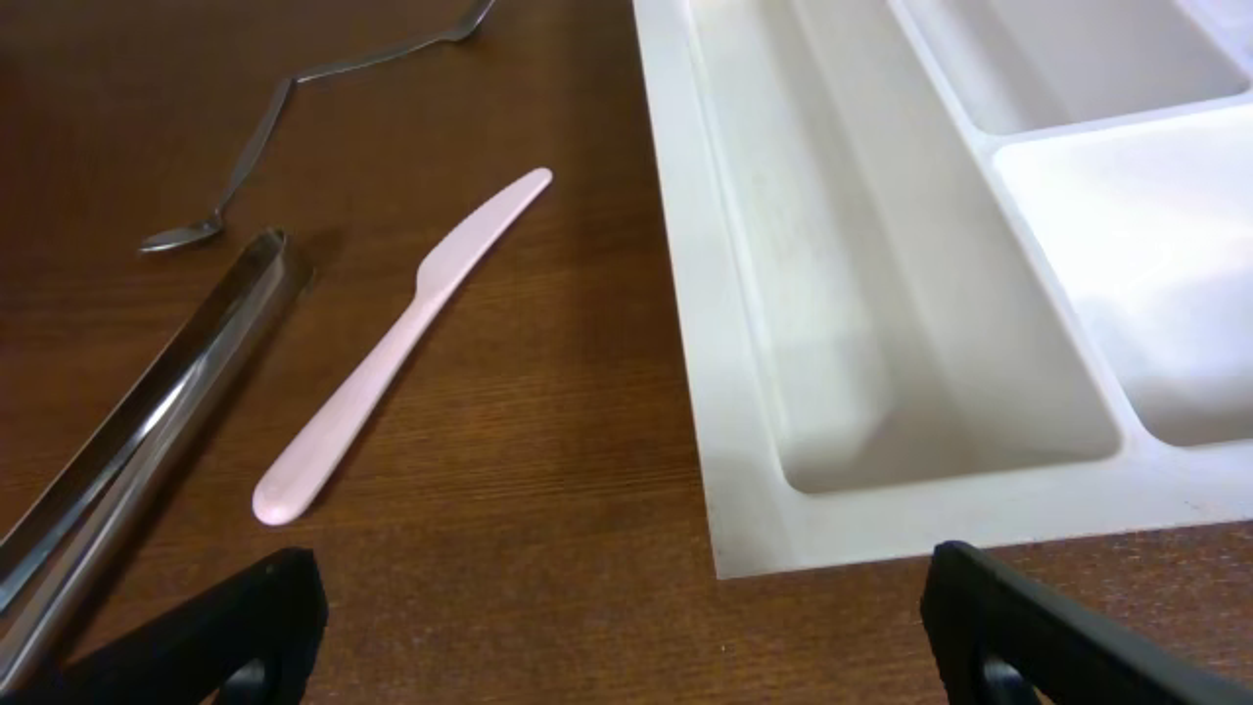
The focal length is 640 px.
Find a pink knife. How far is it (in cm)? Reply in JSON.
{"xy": [302, 469], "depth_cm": 21.8}
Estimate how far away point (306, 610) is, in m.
0.09
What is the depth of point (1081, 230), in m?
0.21
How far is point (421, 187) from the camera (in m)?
0.29
